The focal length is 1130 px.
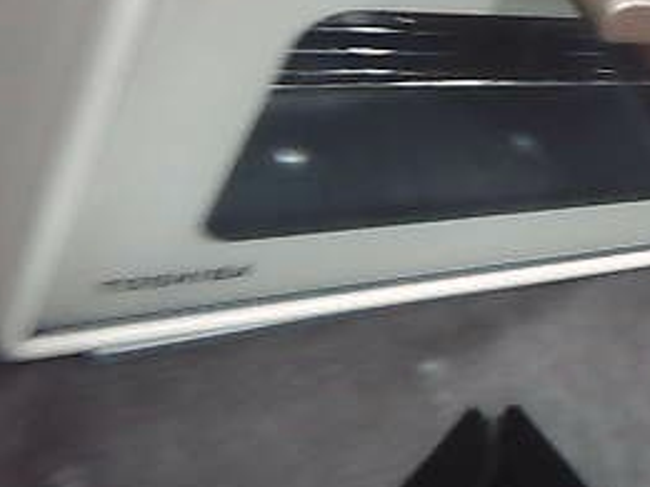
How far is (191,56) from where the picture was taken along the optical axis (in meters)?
0.232

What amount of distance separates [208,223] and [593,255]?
0.173m

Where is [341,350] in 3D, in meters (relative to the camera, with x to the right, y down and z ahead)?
(0.006, 0.036, 0.384)

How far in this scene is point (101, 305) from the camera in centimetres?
30.8

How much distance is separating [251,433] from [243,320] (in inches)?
1.50

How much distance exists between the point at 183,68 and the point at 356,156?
0.599 feet

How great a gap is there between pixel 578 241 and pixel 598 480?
0.083 meters

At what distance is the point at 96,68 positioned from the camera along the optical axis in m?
0.227

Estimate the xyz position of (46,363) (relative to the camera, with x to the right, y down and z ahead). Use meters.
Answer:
(-0.078, 0.034, 0.344)

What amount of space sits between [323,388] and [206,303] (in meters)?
0.062

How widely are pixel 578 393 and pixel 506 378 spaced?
3.0 cm

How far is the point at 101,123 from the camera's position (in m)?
0.241

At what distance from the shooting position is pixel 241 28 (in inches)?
9.02

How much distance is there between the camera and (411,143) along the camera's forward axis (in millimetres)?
426

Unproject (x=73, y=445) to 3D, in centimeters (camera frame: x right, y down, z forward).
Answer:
(-6.8, 5.5, 33.4)

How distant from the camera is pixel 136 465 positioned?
336 millimetres

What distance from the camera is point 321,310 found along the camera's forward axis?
13.84 inches

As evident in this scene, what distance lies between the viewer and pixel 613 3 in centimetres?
21.8
